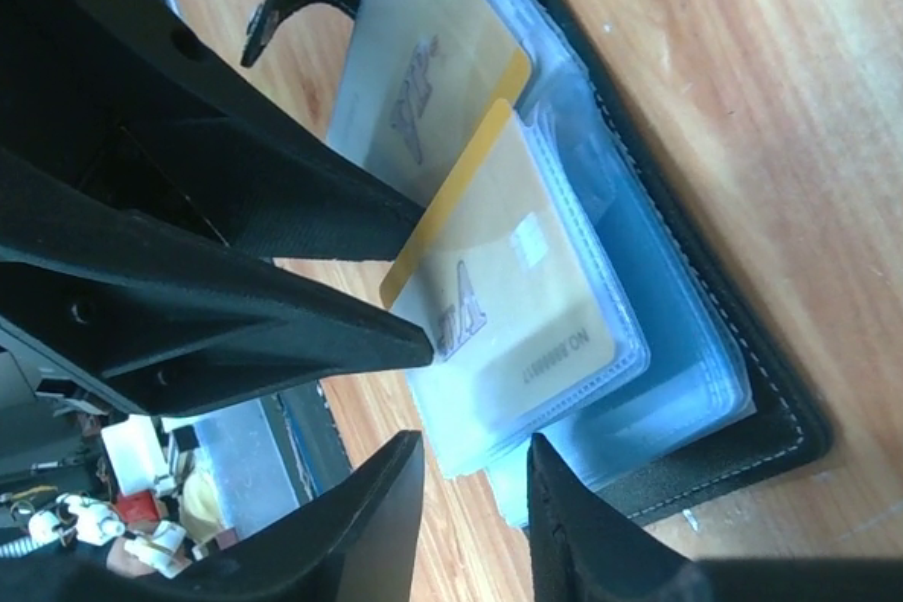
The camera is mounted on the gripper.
Straight-line distance, gripper fingertips to the black card holder located at (783,436) in cm? Tell me briefly.
Answer:
About 6.7 centimetres straight-line.
